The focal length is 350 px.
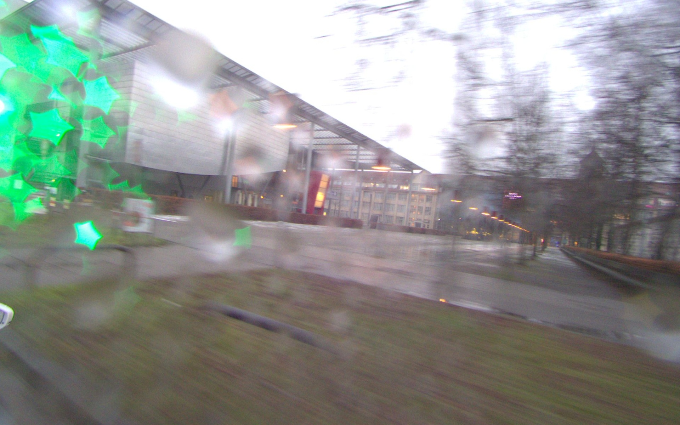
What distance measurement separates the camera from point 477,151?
4.87 meters

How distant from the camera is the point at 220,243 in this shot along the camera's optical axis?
12.5 m

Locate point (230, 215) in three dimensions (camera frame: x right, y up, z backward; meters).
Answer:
(-10.25, 0.57, -32.32)

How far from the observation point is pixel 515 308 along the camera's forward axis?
7.10 metres

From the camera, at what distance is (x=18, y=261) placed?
6.45 metres

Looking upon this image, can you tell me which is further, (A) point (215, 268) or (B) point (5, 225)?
(B) point (5, 225)

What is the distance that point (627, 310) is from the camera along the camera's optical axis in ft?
26.6

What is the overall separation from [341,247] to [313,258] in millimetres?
4797

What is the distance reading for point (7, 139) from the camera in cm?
3943

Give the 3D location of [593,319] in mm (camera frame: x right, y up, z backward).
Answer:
(4941, -1843, -6864)

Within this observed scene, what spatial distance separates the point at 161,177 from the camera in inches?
2078

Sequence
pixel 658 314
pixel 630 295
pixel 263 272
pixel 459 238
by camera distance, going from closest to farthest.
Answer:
pixel 459 238, pixel 263 272, pixel 658 314, pixel 630 295

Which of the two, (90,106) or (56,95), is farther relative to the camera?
(56,95)

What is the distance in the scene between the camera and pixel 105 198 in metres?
23.3

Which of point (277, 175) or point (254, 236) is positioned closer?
point (254, 236)

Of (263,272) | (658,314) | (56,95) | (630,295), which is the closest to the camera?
(263,272)

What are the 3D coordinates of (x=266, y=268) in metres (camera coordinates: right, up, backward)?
(-1.68, -1.00, -7.84)

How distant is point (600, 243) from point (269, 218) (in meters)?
33.1

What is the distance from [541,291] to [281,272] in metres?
6.80

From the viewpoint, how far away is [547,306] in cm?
748

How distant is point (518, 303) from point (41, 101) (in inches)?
2046

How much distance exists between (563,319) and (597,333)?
71 cm

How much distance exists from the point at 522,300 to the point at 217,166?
41329 millimetres
